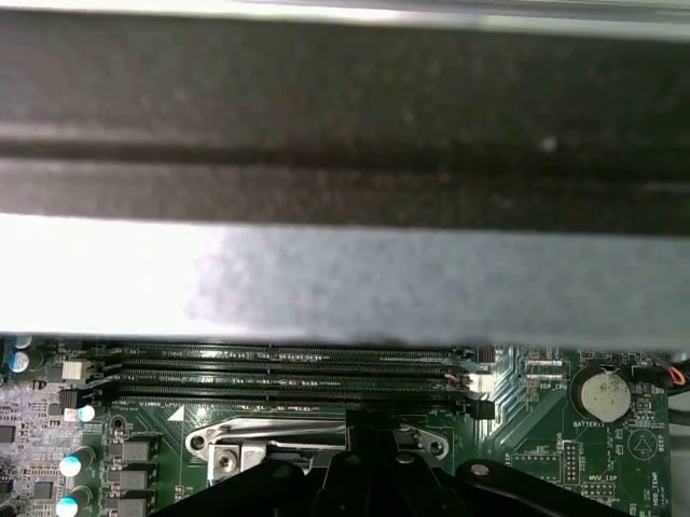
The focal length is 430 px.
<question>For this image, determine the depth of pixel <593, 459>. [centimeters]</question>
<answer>Maybe 17.0 cm.</answer>
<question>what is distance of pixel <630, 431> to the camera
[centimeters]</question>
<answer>Roughly 17.2 cm from the viewpoint.</answer>
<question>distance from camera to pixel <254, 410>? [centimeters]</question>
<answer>Maybe 16.8 cm.</answer>
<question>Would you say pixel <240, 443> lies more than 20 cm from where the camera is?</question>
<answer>No</answer>
